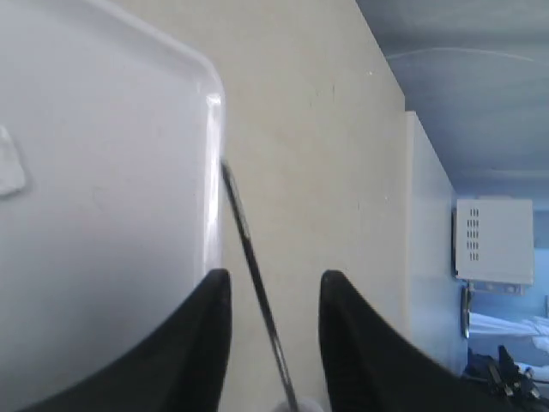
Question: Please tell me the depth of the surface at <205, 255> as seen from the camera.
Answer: About 0.291 meters.

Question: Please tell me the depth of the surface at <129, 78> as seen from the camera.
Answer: About 0.242 meters.

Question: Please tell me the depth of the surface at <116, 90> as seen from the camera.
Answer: About 0.233 meters.

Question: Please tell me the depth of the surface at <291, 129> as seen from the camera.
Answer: About 0.432 meters.

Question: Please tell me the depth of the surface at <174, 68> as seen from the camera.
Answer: About 0.273 meters.

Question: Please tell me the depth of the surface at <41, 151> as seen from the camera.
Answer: About 0.193 meters.

